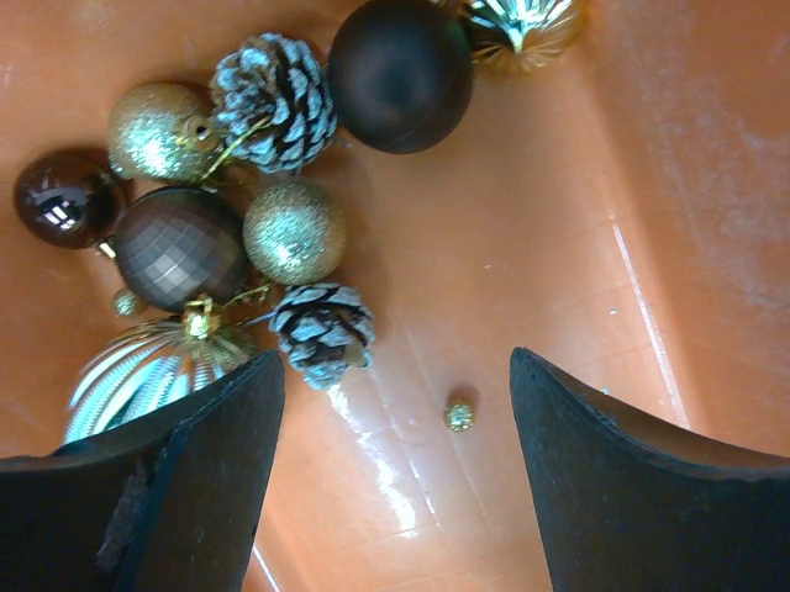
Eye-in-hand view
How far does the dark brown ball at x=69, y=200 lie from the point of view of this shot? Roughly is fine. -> About 18 centimetres.
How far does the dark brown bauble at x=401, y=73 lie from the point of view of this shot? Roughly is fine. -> About 14 centimetres.
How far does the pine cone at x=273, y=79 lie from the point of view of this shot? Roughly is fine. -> About 15 centimetres.
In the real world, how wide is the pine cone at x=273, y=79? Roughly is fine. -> About 4 centimetres.
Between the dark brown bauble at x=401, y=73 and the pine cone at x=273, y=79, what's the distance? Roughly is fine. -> About 4 centimetres.
